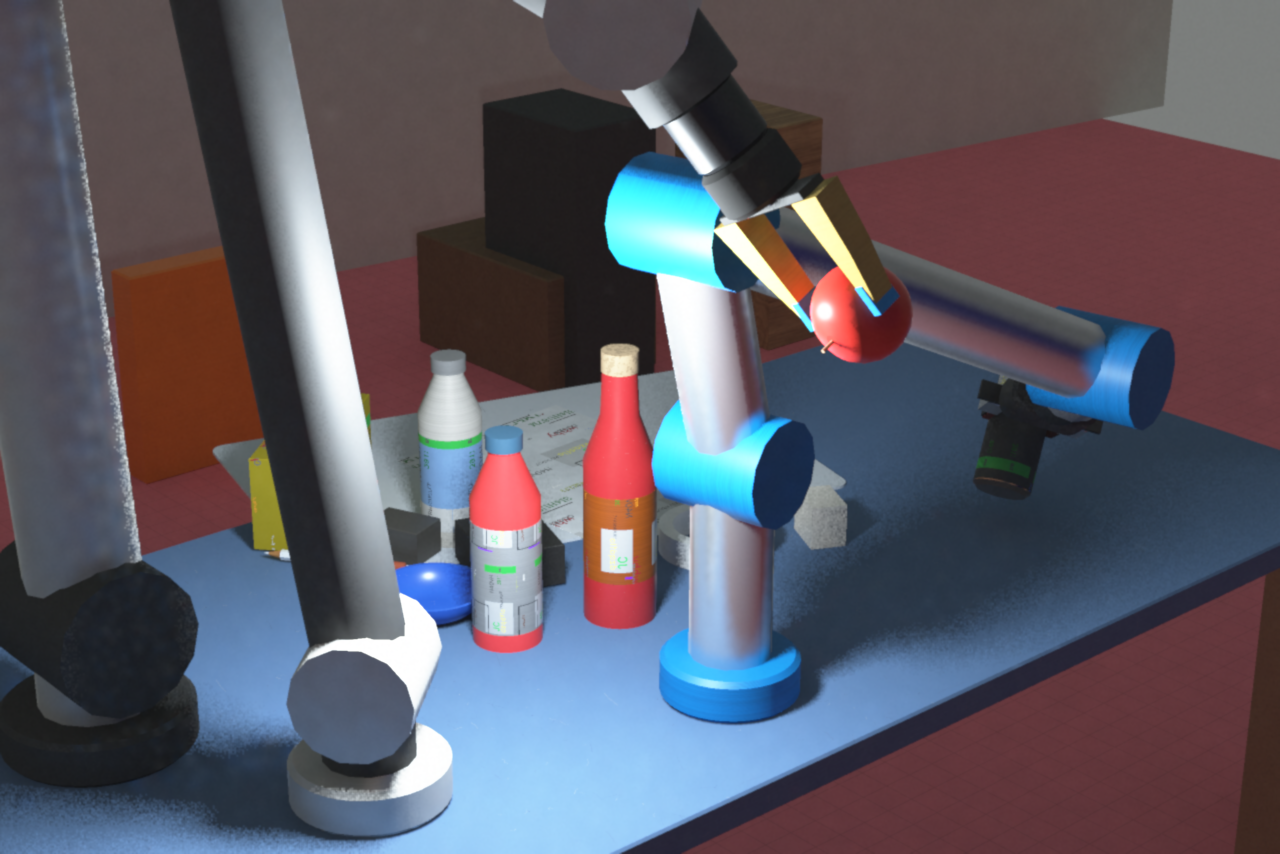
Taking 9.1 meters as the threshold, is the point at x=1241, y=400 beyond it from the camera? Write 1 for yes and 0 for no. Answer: 0
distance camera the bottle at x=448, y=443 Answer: 1.98 meters.
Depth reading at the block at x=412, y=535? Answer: 1.97 meters.
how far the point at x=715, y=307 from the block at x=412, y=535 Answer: 0.48 meters.
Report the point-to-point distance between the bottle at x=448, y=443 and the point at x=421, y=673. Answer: 0.43 meters.
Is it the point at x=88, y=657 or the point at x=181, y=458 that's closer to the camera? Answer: The point at x=88, y=657.
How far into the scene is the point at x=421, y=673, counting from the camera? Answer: 1.58 meters.
